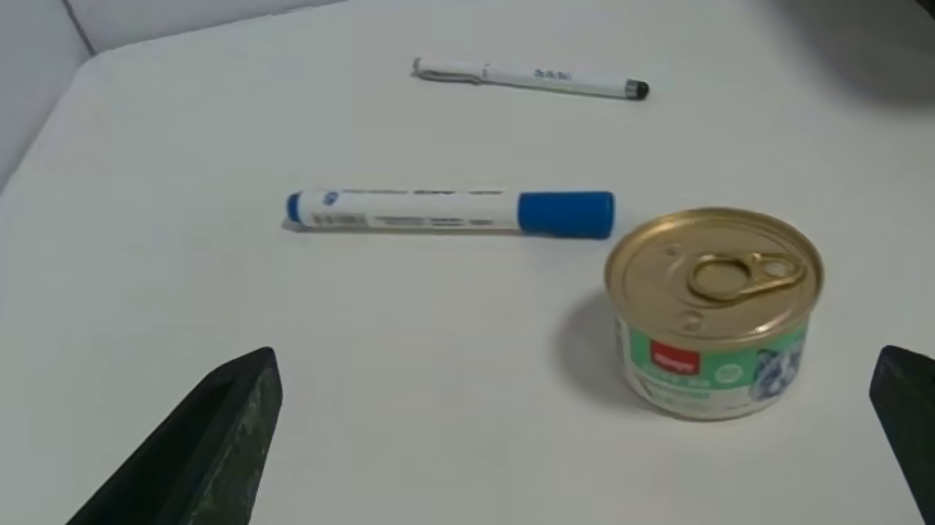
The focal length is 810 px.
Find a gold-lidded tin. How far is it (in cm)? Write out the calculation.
Position in the image: (715, 307)
Opposite edges: (700, 210), (744, 414)
Span in pixels = √((744 - 700)² + (414 - 210)²) = 209 px
Physical span ≈ 6.8 cm
Depth = focal length · physical span / span in pixels = 810 · 6.8 / 209 = 26.4 cm
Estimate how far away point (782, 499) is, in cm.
23.2
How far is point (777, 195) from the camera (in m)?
0.329
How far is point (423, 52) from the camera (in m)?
0.476
